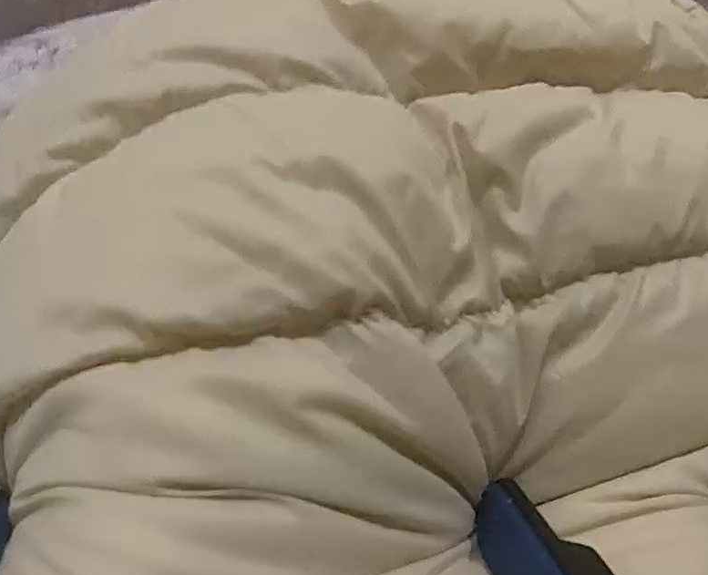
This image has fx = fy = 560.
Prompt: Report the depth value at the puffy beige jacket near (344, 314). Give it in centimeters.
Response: About 8.6 centimeters

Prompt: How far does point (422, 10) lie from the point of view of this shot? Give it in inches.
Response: About 4.2 inches

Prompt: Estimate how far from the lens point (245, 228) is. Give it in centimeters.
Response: About 8.3 centimeters

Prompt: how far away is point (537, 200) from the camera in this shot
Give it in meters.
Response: About 0.102 meters

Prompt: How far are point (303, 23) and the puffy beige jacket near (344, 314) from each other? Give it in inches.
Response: About 2.4 inches

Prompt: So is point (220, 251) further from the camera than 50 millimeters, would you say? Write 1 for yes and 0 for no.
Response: 1

